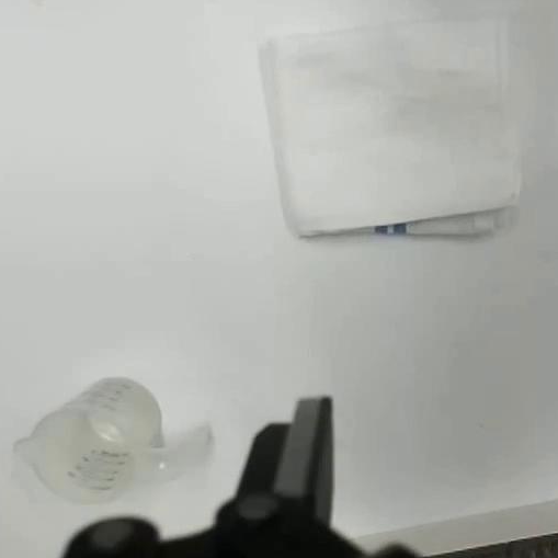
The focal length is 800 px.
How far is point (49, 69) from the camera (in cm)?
61.2
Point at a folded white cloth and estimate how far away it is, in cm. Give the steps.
Location: (398, 127)
Opposite edges: (273, 143), (519, 122)
Size in pixels = √((519 − 273)² + (143 − 122)²) = 247 px
Actual size ≈ 18.1 cm
Distance from the camera = focal length × actual size / size in pixels = 800 × 18.1 / 247 = 58.6 cm
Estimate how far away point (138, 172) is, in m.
0.63
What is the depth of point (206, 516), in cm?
73.9
